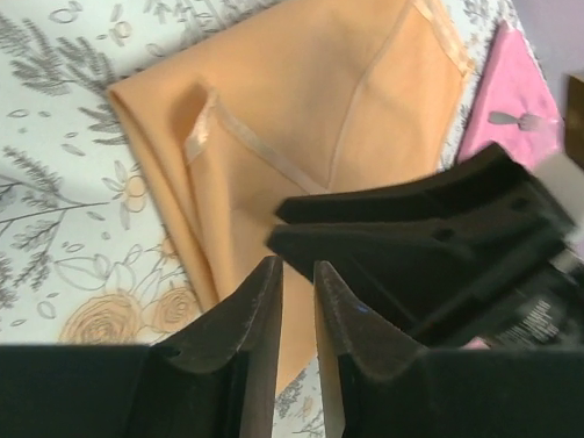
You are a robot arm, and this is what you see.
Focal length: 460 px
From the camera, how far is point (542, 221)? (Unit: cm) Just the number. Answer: 18.0
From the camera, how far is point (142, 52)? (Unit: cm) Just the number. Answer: 19.6
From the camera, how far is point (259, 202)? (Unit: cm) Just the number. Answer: 26.9
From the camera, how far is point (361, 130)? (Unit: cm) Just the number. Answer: 32.9
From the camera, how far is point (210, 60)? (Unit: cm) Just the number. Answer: 21.3
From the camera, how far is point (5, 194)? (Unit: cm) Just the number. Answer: 17.2
